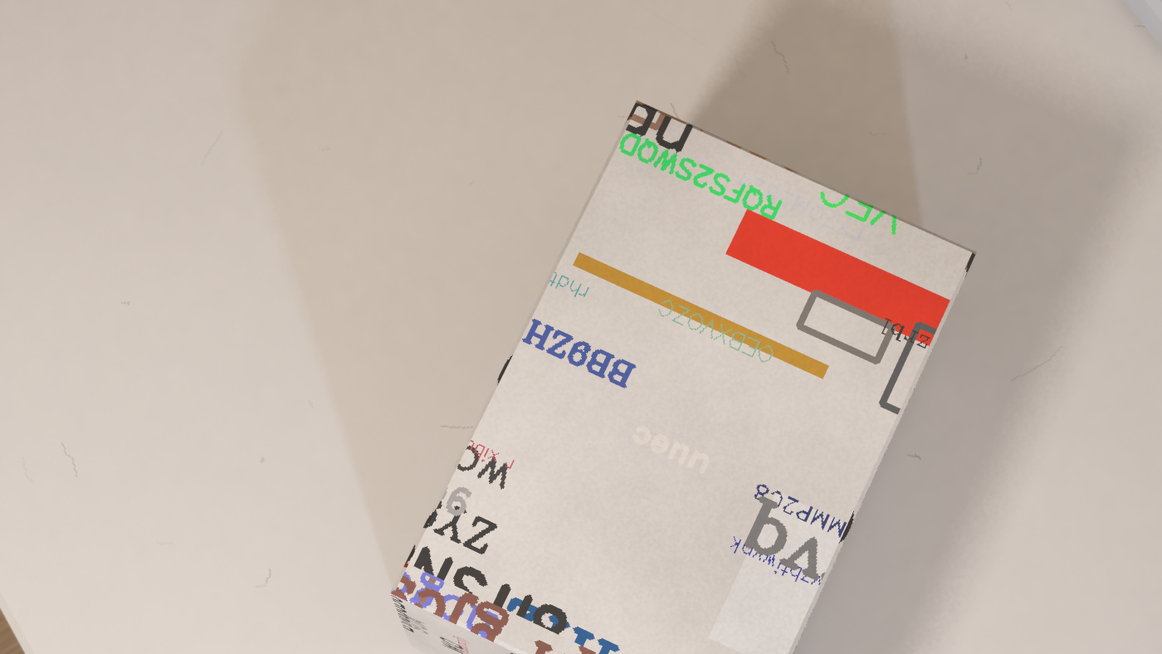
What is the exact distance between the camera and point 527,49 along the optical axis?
2.152 ft

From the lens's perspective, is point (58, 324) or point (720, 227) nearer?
point (720, 227)

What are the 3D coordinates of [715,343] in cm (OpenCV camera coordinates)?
(2.7, 0.3, 56.7)

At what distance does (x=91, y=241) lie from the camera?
64.4 centimetres

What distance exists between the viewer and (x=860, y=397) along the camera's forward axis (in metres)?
0.564

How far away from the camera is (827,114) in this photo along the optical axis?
65.1 cm

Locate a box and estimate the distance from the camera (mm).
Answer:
[682, 412], 563 mm

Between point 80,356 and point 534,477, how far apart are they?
0.430 ft

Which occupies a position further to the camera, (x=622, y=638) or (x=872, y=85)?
(x=872, y=85)

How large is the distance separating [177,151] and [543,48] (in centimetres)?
8.8

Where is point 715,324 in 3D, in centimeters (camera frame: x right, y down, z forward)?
(2.7, -0.1, 56.8)

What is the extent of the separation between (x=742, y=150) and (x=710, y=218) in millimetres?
16

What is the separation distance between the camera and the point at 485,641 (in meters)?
0.555

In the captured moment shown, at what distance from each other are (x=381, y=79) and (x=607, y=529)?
0.483ft

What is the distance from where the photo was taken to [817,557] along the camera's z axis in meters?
0.555

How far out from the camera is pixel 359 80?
0.654 m

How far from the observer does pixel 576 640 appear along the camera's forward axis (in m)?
0.551
